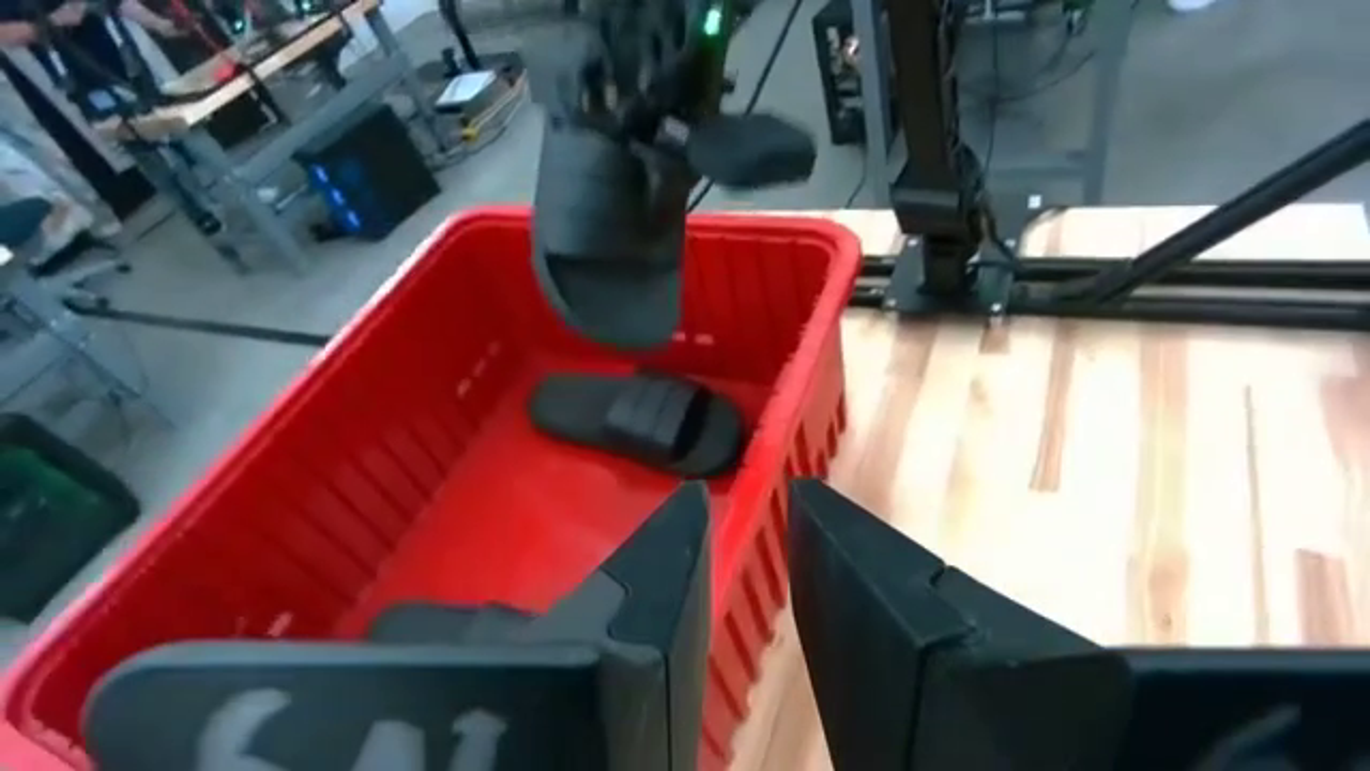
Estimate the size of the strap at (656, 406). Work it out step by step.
True span ~ 8.8 cm
Edges: (633, 454), (672, 377)
Span in pixels = sqrt((672 - 633)**2 + (454 - 377)**2) = 86 px
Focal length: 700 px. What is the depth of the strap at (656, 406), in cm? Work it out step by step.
Depth = focal length * true span / span in pixels = 700 * 8.8 / 86 = 71.6 cm
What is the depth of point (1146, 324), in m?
0.678
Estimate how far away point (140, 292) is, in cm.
382.6
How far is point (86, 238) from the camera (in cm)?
442.3
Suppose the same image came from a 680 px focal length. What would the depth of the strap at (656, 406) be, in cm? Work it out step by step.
Depth = focal length * true span / span in pixels = 680 * 8.8 / 86 = 69.6 cm
